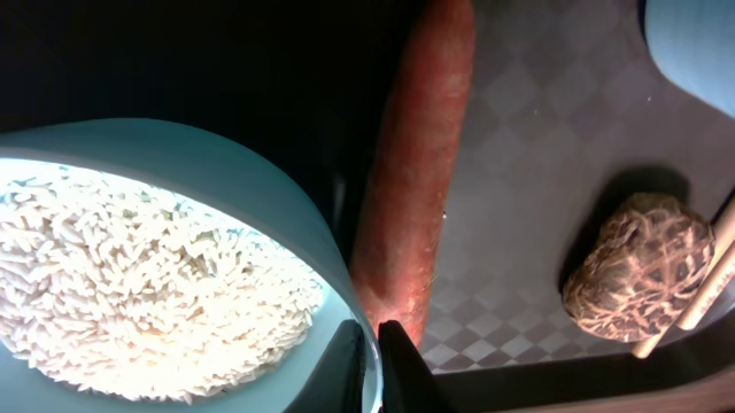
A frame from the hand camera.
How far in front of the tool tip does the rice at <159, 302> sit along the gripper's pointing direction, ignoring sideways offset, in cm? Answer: roughly 1.6 cm
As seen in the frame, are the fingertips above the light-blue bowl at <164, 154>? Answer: no
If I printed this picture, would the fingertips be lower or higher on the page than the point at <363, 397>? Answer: higher
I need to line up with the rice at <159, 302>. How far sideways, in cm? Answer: 6.2 cm left
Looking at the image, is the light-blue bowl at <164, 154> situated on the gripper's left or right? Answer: left
